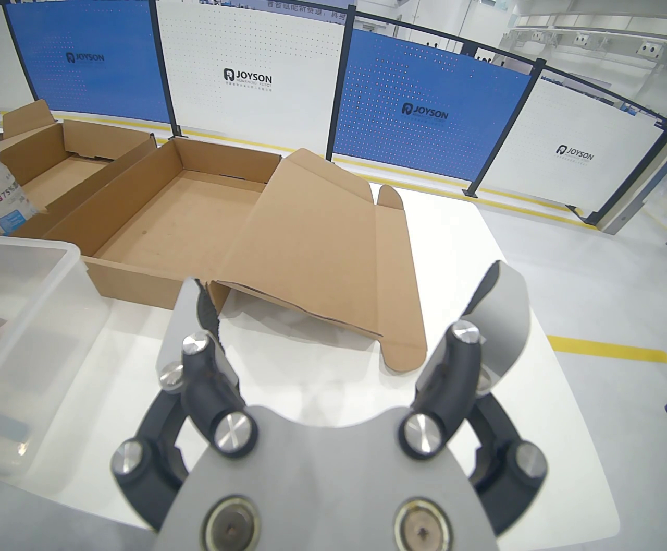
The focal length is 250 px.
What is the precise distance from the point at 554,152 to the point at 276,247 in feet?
9.643

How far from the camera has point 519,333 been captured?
7.4 centimetres

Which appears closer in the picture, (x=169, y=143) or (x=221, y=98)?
(x=169, y=143)

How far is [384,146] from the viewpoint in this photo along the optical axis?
2.325 meters

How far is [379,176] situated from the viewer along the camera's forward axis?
7.828 ft

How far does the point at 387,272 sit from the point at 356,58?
2173 mm

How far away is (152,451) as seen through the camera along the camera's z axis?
6.2cm

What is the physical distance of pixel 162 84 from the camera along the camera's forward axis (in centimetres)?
205.8

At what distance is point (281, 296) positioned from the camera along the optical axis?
0.877ft

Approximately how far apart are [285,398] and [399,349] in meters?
0.143

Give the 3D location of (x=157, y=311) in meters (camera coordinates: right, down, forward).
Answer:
(-0.211, 0.055, 0.293)

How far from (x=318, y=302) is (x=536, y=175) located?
298.7 cm

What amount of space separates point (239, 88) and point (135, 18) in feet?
3.017

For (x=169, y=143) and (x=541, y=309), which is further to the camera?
(x=541, y=309)

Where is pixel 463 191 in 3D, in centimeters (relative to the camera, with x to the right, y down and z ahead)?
(132.5, -74.9, 248.9)

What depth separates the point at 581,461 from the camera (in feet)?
0.808

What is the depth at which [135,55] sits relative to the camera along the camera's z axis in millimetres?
1898

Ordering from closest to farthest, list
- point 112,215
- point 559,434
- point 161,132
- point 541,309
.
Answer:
1. point 559,434
2. point 112,215
3. point 541,309
4. point 161,132

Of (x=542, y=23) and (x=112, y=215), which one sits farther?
(x=542, y=23)

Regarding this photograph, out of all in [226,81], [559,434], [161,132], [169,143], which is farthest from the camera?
[161,132]

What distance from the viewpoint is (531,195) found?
97.24 inches

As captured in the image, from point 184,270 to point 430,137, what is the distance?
2463mm

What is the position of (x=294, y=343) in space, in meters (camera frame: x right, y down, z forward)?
(-0.045, 0.092, 0.295)
